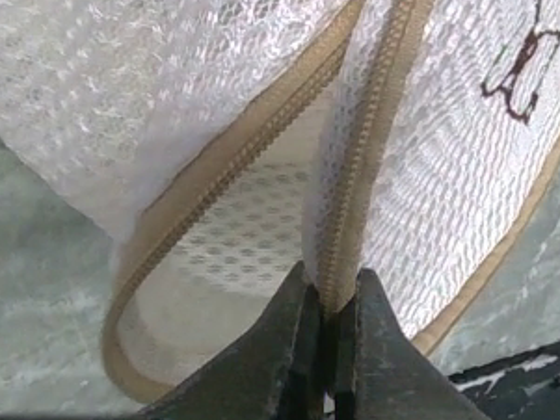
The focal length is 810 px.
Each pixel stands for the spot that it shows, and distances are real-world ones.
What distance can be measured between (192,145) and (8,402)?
96 millimetres

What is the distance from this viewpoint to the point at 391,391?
3.40 inches

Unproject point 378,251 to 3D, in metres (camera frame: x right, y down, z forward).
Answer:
(0.018, 0.007, 0.143)

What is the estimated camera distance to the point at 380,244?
0.469 feet

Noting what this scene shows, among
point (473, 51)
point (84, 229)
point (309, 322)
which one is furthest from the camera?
point (84, 229)

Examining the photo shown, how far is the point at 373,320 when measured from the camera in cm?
11.0

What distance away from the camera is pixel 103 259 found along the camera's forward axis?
0.20m

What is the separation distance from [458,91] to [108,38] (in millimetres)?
62

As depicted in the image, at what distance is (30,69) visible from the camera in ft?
0.49

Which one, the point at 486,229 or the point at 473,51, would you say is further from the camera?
the point at 486,229

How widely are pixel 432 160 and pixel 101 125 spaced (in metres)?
0.06

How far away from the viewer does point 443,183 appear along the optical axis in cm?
15.2

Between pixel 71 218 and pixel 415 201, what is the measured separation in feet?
0.29

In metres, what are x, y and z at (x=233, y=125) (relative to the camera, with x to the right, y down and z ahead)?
(-0.008, -0.015, 0.145)

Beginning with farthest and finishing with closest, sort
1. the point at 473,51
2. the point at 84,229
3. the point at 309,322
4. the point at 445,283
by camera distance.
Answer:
1. the point at 84,229
2. the point at 445,283
3. the point at 473,51
4. the point at 309,322

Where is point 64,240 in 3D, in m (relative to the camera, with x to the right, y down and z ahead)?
(-0.050, 0.007, 0.198)

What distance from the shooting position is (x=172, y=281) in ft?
0.56

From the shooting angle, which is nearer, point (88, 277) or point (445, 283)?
point (445, 283)

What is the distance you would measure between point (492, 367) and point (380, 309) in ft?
0.56

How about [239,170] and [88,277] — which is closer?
[239,170]

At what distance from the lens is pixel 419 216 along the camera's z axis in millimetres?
151

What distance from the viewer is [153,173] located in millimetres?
153
